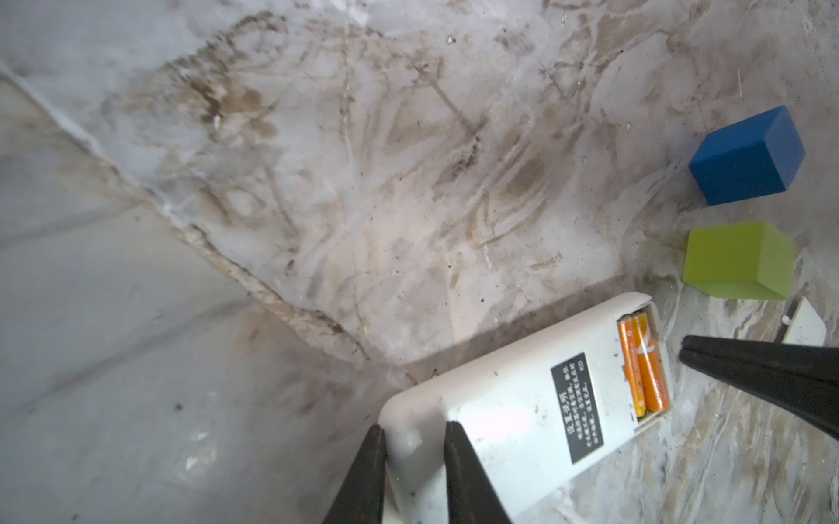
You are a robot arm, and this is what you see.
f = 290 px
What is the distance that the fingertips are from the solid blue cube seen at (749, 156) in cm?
Around 20.7 cm.
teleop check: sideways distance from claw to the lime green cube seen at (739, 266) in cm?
Right by 16.1 cm.
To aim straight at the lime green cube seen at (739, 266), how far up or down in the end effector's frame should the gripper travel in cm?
Up by 2.7 cm.
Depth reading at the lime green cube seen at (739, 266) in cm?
Around 14.4 cm.
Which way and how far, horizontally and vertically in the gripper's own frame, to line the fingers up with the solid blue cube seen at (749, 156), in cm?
Right by 17.0 cm, up by 7.1 cm.
